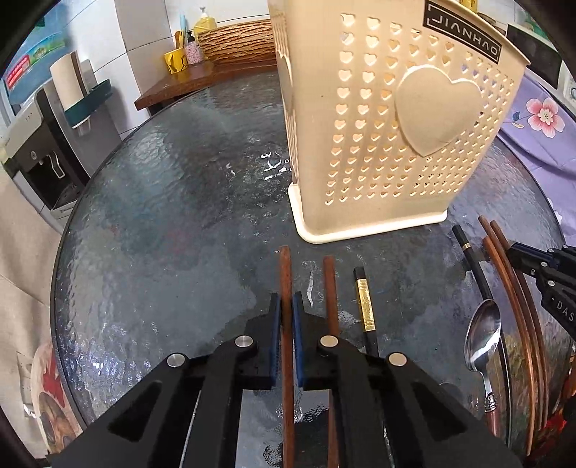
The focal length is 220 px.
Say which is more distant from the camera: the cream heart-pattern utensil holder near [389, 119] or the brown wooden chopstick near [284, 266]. I'd go with the brown wooden chopstick.
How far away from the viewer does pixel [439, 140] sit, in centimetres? It's 8.4 centimetres away.
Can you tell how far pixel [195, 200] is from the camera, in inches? Estimated at 7.2 inches.
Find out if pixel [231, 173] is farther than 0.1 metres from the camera yes
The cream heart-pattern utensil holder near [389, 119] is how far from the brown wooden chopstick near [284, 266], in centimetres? They're about 10.3 centimetres apart.
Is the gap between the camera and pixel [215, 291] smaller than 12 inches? yes
